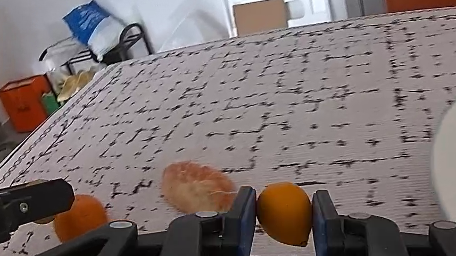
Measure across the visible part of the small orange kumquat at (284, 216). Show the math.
Actual size ≈ 2.0 cm
Opposite edges: (284, 182), (284, 244)
Size in the image = 244 - 182 = 62 px
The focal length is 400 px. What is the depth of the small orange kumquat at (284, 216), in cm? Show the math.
Distance = focal length · actual size / size in the image = 400 · 2.0 / 62 = 12.9 cm
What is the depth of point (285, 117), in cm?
32.6
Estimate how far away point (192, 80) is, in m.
0.448
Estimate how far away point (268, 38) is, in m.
0.510
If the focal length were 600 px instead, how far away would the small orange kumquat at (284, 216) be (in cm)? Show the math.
Distance = focal length · actual size / size in the image = 600 · 2.0 / 62 = 19.4 cm
